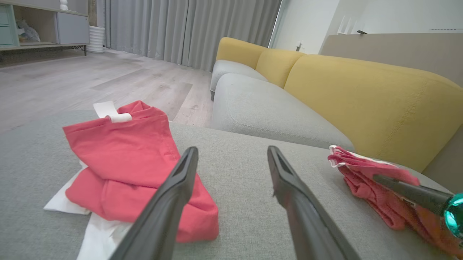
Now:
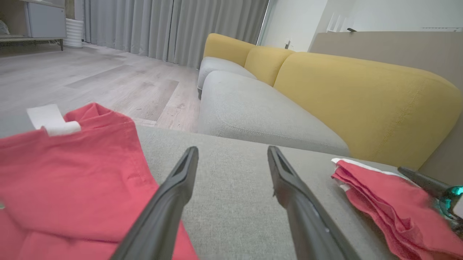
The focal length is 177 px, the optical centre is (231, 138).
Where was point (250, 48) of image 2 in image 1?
[262, 51]
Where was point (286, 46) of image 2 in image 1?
[297, 48]
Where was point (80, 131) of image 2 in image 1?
[131, 120]
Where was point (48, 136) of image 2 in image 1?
[111, 122]
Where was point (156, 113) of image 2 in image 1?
[172, 114]
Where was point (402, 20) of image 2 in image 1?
[413, 22]
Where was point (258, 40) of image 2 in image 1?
[270, 43]
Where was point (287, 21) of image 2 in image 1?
[298, 24]
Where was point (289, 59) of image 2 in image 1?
[299, 61]
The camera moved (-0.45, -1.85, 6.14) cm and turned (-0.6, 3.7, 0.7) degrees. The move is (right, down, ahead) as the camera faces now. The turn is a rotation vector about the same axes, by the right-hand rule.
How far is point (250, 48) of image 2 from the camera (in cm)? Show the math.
In image 1: (262, 51)
Lens distortion: small
Without the rotation = (262, 51) rotated by (0.6, -3.7, -0.7) degrees = (249, 49)
Parallax in x = 249 − 250 = -1 px, too small to triangulate
Depth by eye ≈ 251.2 cm
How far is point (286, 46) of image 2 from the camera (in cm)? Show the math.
In image 1: (297, 48)
Lens distortion: small
Without the rotation = (297, 48) rotated by (0.6, -3.7, -0.7) degrees = (283, 47)
Parallax in x = 283 − 286 = -3 px, too small to triangulate
Depth by eye ≈ 212.3 cm
